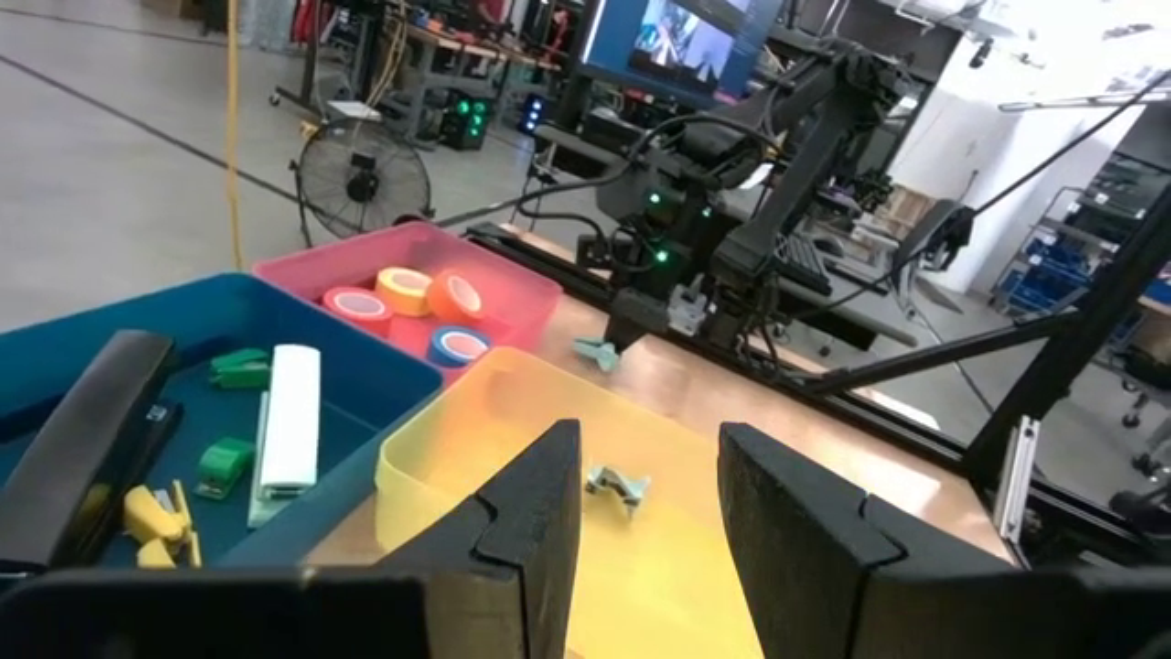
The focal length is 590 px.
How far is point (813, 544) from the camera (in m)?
0.069
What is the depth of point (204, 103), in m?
3.670
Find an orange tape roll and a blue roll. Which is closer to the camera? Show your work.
Orange tape roll: at (405, 284), depth ~ 60.5 cm
Blue roll: at (458, 346), depth ~ 53.6 cm
Compare the depths: 53.6 < 60.5
Closer to the camera: blue roll
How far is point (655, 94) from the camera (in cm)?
121.6
